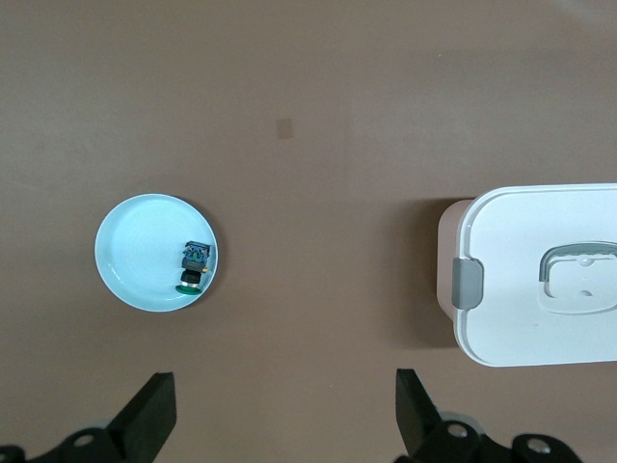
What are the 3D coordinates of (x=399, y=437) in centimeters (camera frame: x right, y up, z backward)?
(15.6, -35.8, -65.7)

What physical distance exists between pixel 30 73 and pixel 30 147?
0.104 meters

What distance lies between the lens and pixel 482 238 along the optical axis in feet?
1.504

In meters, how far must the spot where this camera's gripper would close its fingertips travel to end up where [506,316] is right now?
0.407

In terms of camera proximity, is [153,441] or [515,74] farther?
[515,74]

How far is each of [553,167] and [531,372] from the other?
0.357 metres

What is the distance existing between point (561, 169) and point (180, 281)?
0.644 meters

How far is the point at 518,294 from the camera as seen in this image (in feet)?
1.547

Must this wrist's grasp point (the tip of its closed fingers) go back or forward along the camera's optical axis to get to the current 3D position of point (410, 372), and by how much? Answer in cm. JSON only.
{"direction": "back", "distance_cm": 2.2}

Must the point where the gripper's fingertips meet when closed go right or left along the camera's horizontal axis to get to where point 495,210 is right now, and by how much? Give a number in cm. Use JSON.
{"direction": "right", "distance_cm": 23.4}

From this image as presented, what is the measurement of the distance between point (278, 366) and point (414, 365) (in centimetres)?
23.3

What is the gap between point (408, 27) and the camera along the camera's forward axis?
561 millimetres

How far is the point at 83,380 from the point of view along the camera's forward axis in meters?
0.607

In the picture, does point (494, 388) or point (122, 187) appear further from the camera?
point (494, 388)

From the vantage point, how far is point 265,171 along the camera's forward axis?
1.897 feet

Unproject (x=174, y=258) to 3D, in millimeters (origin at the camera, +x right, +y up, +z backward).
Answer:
(-217, -35, -587)

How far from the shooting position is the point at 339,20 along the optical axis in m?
0.554

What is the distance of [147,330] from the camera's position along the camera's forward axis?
60.2 centimetres

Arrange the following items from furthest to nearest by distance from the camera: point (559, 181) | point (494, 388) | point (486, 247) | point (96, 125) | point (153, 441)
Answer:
point (494, 388) → point (559, 181) → point (96, 125) → point (486, 247) → point (153, 441)

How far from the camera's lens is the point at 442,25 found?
56.4 cm

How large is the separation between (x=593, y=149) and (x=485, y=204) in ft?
1.010

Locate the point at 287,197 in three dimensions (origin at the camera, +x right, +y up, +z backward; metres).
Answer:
(-0.037, 0.060, -0.586)

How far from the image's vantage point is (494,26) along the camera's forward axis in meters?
0.569

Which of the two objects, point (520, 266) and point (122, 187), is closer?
point (520, 266)

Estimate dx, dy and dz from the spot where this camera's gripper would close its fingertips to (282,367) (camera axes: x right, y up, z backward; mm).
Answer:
(-38, -158, -461)

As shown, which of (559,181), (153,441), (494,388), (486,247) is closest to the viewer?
(153,441)

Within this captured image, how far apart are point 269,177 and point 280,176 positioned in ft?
0.054
